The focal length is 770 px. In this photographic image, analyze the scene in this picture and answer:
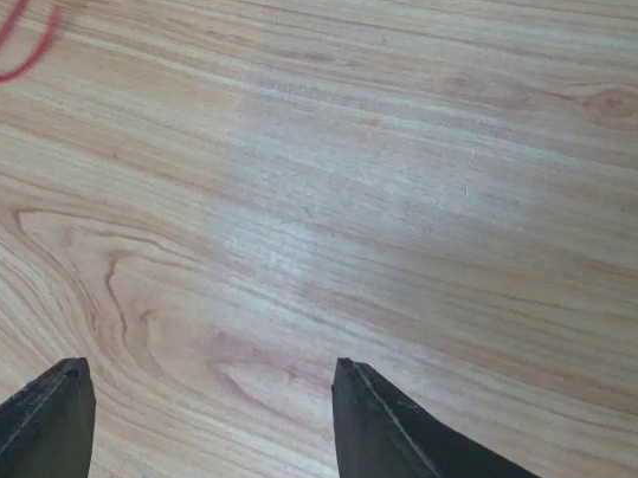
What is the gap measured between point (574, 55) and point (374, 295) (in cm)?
6.4

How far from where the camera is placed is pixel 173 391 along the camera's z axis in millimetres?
210

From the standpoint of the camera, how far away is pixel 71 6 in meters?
0.206

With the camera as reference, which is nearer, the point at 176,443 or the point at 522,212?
the point at 522,212

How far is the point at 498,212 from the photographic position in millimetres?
162

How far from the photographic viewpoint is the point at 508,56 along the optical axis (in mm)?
157

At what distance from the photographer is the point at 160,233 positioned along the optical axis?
0.667 ft

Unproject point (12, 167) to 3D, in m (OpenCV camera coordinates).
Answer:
(-0.094, -0.022, 0.226)

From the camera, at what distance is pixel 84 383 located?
132 millimetres

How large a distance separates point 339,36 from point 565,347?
8.1 centimetres

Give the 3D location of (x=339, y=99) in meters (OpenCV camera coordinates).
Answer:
(0.004, -0.031, 0.175)

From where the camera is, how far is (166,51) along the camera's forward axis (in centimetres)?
19.4

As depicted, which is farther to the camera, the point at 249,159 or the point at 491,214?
the point at 249,159

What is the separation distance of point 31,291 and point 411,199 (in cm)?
12.8

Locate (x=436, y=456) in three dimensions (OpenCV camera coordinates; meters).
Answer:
(0.014, 0.026, 0.093)

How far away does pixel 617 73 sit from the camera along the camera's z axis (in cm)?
14.9

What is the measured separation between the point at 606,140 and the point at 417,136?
0.036m

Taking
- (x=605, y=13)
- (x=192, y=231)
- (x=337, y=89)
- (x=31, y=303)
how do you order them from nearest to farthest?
(x=605, y=13), (x=337, y=89), (x=192, y=231), (x=31, y=303)

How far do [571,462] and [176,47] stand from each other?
0.132 m

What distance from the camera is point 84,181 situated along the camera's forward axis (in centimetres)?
21.3

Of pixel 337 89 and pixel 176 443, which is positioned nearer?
pixel 337 89

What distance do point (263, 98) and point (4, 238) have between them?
0.105m

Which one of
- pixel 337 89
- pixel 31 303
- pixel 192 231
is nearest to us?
pixel 337 89
